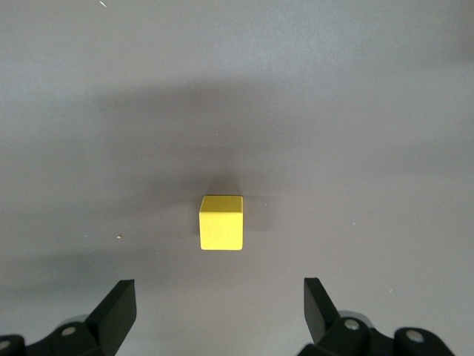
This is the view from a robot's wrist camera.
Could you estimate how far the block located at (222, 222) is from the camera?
About 32.7 cm from the camera.
